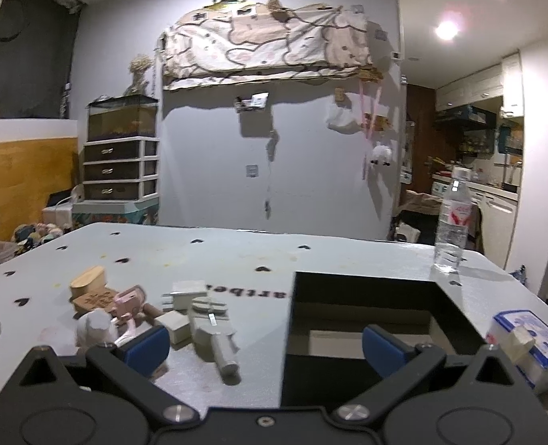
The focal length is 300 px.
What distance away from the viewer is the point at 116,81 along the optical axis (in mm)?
1292

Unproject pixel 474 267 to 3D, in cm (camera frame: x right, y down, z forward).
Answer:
(47.9, 9.5, 59.3)

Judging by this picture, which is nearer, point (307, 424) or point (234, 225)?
point (307, 424)

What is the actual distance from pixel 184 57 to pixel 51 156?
0.828m

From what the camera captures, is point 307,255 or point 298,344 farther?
point 307,255

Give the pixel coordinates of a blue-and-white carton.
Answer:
[535, 348]

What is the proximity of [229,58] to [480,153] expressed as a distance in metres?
2.825

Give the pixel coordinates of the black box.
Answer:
[367, 320]

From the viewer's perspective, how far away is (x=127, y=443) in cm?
3.8

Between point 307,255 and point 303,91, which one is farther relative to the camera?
point 303,91

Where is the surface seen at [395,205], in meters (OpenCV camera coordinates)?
(0.558, -0.089, 1.298)

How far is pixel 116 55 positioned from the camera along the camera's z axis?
126.5cm

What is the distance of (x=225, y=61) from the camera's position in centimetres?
119.9

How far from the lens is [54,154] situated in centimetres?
121.0

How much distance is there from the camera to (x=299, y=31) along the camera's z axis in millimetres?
1149

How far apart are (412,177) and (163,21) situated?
2980 millimetres

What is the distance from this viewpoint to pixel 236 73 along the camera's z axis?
1210 mm

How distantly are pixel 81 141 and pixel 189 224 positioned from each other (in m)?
0.817

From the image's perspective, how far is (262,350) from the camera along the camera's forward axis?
0.313 m

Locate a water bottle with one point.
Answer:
(451,232)
